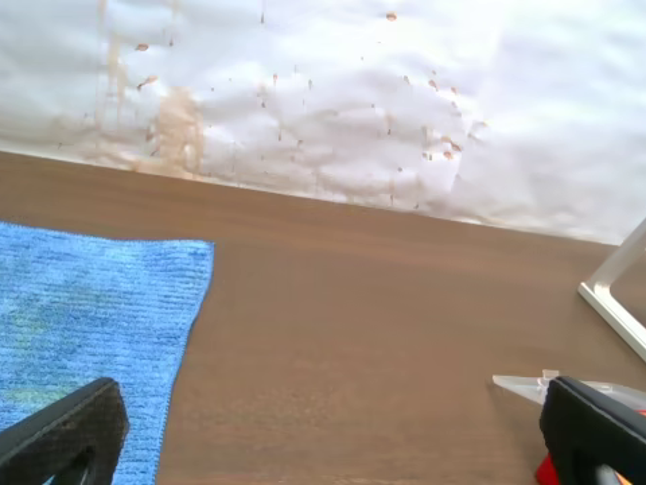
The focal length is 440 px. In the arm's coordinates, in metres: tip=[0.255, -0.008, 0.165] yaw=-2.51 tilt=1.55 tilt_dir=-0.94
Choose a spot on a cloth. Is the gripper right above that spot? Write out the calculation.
Cloth: at (24, 338)
Going straight down, the gripper lands: below the picture
Offset right in the picture ≈ -0.190 m
Offset up in the picture ≈ 0.155 m
Picture right, in the arm's axes = (cos(yaw), sin(yaw)) = (cos(-2.51), sin(-2.51)) = (-0.807, -0.590)
Picture up, in the arm's axes = (-sin(yaw), cos(yaw)) = (0.590, -0.807)
Move = offset right * picture right + offset up * picture up = -0.190 * (-0.807, -0.590) + 0.155 * (0.590, -0.807) = (0.245, -0.013) m
Target = tip + move = (0.255, -0.008) + (0.245, -0.013) = (0.500, -0.021) m
Distance to move = sqrt(0.245^2 + (-0.013)^2) = 0.245 m
Lined up (within 0.02 m)? 0.245 >= 0.02, so no
